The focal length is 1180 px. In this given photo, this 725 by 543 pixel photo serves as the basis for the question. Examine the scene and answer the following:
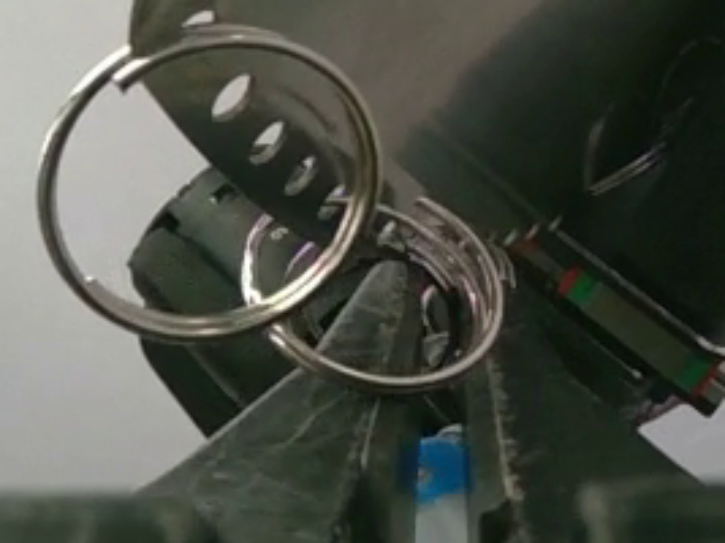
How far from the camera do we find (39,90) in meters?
0.767

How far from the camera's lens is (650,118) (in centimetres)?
18.6

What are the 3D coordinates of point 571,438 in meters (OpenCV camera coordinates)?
(0.016, 0.013, 0.091)

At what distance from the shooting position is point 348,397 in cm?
10.2

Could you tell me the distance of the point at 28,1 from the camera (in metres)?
0.766

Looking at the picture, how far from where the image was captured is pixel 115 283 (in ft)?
2.521

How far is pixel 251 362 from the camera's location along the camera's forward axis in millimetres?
294

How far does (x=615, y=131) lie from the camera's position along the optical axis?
0.188 m

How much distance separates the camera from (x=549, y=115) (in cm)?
18.2

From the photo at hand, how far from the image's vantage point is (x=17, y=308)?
30.33 inches
